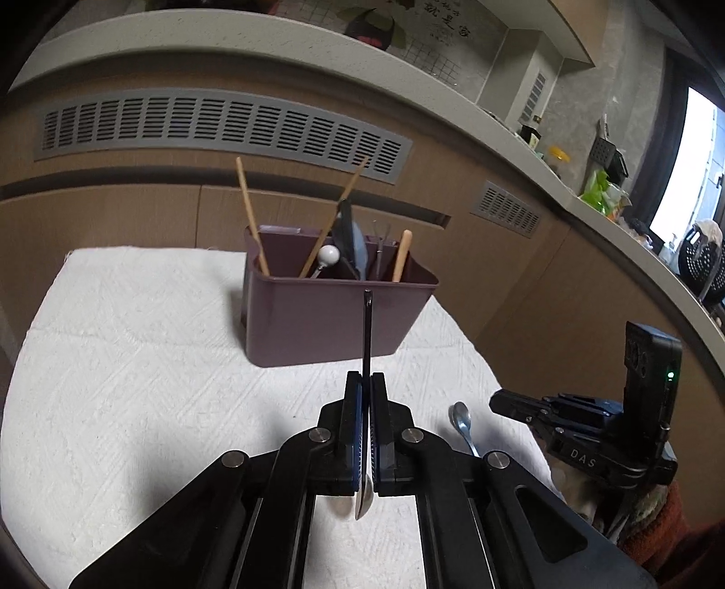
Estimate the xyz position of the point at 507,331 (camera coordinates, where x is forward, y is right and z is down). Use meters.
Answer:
(0.837, 0.479, 0.083)

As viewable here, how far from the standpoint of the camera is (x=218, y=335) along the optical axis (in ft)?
0.844

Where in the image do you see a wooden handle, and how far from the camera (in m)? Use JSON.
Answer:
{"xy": [401, 256], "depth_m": 0.319}

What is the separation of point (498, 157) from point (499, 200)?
0.353 ft

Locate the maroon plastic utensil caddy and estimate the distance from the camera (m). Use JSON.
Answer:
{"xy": [335, 317], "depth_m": 0.245}

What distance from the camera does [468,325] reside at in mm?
850

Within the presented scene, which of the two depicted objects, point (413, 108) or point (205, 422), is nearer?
point (205, 422)

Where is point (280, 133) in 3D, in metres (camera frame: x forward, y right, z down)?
(0.302, -0.108, -0.225)

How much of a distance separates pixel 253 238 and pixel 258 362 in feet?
0.371

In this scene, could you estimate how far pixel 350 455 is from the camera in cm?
6.8

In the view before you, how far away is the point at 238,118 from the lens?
0.868 feet

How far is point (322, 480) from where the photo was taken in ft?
0.199

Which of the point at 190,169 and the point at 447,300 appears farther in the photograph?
the point at 447,300

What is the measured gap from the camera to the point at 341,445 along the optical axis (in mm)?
72

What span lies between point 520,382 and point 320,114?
0.903 m

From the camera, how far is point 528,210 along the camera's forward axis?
1.940ft

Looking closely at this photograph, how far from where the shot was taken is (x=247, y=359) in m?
0.250

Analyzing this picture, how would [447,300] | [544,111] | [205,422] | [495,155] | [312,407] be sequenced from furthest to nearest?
1. [544,111]
2. [447,300]
3. [495,155]
4. [312,407]
5. [205,422]

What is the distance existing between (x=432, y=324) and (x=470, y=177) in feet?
0.968

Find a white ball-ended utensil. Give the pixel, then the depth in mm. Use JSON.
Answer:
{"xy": [327, 256], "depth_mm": 269}
